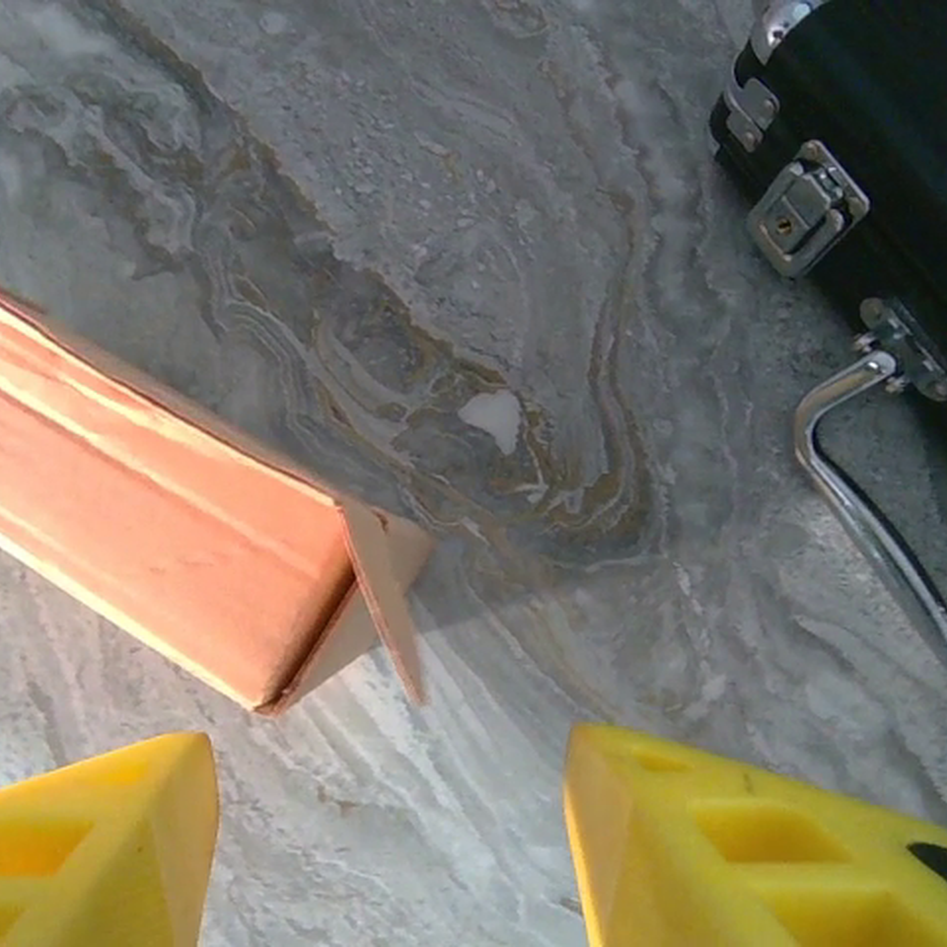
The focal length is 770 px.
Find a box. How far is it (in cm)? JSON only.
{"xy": [66, 474], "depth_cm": 14.2}
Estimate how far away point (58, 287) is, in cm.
27.1
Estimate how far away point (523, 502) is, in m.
0.243
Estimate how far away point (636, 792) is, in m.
0.073
